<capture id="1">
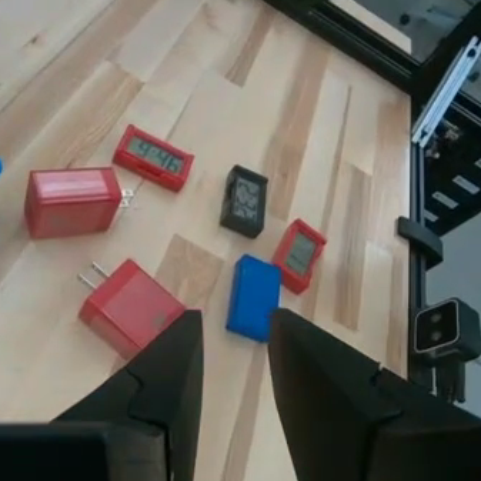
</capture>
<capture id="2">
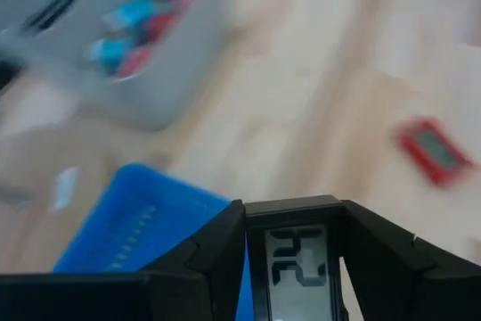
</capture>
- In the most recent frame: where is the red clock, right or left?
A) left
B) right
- B) right
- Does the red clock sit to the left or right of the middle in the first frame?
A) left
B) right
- A) left
